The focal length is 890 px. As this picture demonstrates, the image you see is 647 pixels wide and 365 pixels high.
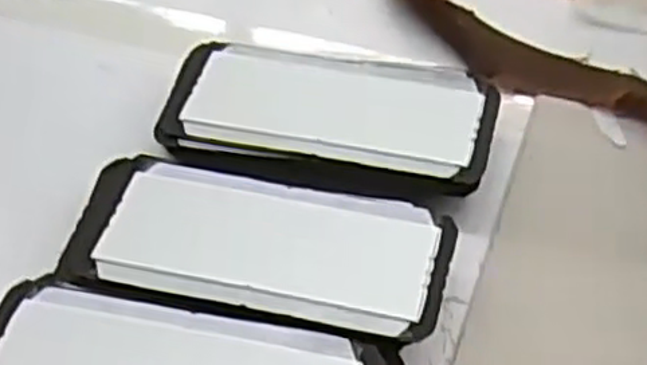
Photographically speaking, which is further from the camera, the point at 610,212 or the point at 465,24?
the point at 465,24

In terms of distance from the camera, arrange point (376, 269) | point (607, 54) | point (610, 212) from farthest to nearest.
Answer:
point (607, 54) → point (610, 212) → point (376, 269)

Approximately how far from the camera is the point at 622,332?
1.283 ft

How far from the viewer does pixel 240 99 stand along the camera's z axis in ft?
1.53

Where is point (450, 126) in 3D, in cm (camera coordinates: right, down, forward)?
(6.3, -2.8, 44.3)

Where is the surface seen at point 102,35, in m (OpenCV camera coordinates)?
(-0.131, -0.087, 0.543)

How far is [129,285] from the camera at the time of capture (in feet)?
1.29

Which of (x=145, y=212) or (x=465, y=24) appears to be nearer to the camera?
(x=145, y=212)

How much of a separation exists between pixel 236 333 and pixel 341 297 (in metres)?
0.05

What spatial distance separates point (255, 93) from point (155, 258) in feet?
0.37

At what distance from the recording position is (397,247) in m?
0.40

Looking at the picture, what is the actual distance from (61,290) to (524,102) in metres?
0.26

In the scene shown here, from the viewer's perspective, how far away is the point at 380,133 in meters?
0.45

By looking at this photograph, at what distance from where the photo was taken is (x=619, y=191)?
43.7cm

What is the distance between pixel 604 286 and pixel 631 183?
0.06 m

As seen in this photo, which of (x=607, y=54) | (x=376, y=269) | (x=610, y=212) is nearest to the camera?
(x=376, y=269)

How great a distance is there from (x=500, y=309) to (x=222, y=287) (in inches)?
4.95

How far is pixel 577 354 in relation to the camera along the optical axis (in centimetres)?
38.7

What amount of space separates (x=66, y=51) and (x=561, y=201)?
30.3 cm

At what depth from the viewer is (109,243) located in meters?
0.41

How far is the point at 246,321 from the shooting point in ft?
1.24

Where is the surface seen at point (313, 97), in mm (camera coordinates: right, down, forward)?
(-5, -44, 465)

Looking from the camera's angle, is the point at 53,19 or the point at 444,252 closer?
the point at 444,252
